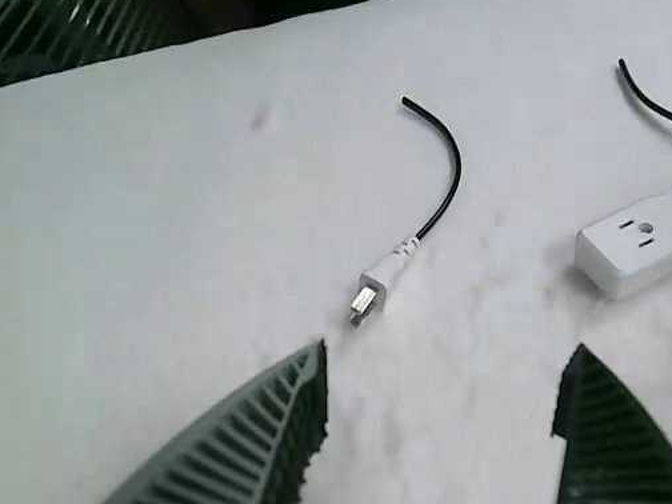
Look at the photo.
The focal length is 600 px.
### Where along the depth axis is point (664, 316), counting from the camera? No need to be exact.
Around 22 cm.

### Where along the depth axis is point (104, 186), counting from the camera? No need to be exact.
Around 33 cm.

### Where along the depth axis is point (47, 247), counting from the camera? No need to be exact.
Around 32 cm.

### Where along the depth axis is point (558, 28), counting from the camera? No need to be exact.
Around 30 cm.

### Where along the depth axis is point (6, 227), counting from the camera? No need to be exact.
Around 34 cm.

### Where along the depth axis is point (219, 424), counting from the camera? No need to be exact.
Around 10 cm.

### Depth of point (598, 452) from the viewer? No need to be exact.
Around 10 cm.

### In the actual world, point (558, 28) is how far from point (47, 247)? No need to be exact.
Around 29 cm.

